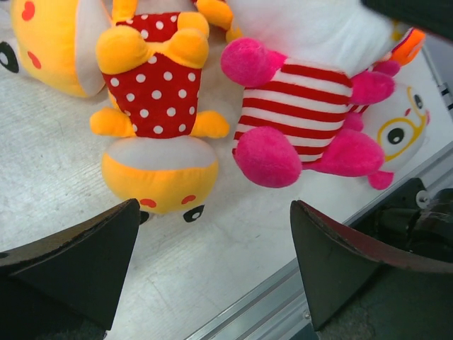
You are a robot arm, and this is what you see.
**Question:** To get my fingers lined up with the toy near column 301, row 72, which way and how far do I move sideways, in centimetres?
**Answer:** 5.1cm to the right.

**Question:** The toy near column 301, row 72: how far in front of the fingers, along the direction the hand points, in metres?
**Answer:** Approx. 0.075m.

